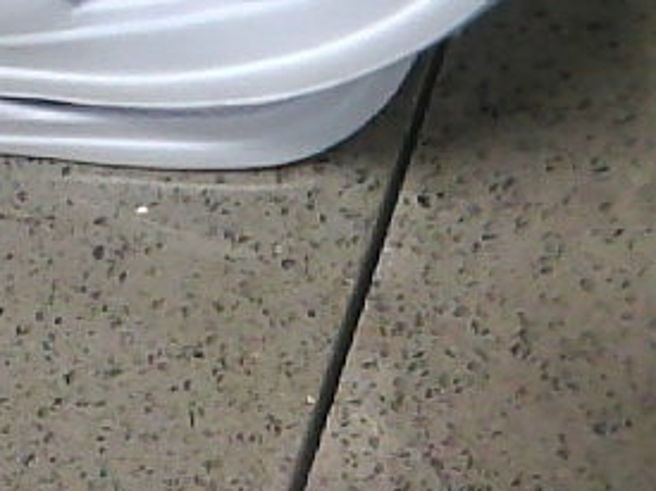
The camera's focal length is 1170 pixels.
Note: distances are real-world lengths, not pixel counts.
Query: Determine the distance from the spot at pixel (409, 482) to the spot at pixel (320, 299). A rough figure will do.
Result: 5 cm
Query: Estimate the real-world distance between the spot at pixel (20, 373) and the spot at pixel (232, 361). A rough figure will do.
Result: 5 cm
Query: Let me know the depth of the spot at pixel (20, 373). A rough figure will do.
Result: 27 cm
Query: how far between the spot at pixel (34, 115) and the spot at pixel (230, 296)
A rough figure will do.
Result: 6 cm
Query: Find the distance between the spot at pixel (232, 361) and the camera. A rough figure will do.
Result: 26 cm
Query: Where along the depth axis is the spot at pixel (409, 482), counting from the camera? A rough figure will do.
Result: 25 cm
